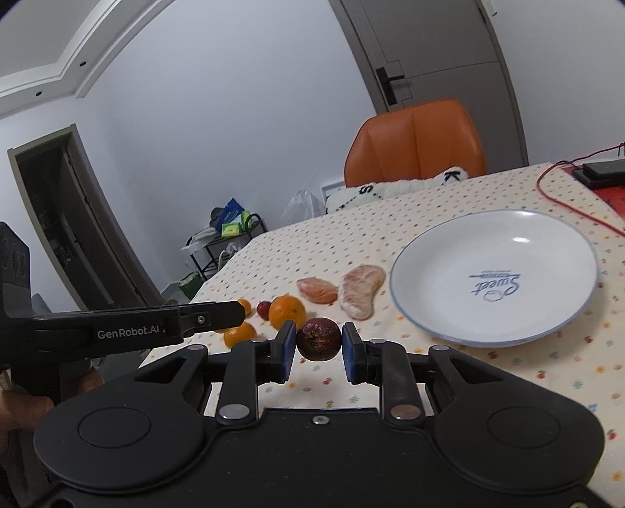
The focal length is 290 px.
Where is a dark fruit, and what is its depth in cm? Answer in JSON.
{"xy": [317, 339], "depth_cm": 12.5}
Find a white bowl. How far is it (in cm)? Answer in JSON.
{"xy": [500, 277], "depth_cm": 25.6}
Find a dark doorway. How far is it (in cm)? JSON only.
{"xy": [85, 244], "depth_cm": 242.7}
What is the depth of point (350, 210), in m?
0.618
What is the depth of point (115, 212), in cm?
233.7
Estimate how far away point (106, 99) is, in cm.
178.8
